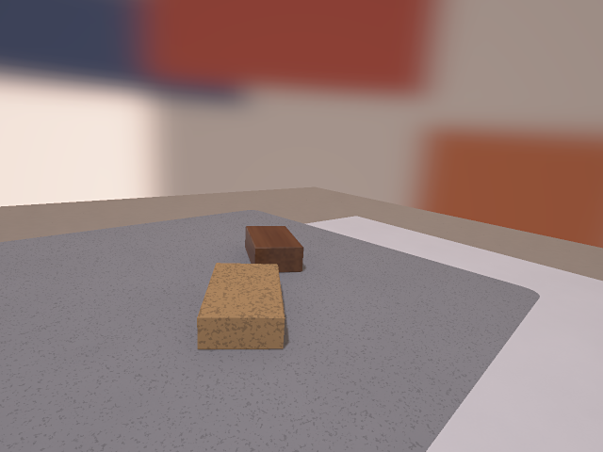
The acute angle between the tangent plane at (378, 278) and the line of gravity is 90°.
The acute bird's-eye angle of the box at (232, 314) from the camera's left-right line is 84°.
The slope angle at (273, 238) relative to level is 0°.
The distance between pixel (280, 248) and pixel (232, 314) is 4.2 inches.
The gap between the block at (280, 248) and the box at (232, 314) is 1.0 inches.
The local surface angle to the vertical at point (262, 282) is 90°.
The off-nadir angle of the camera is 76°.
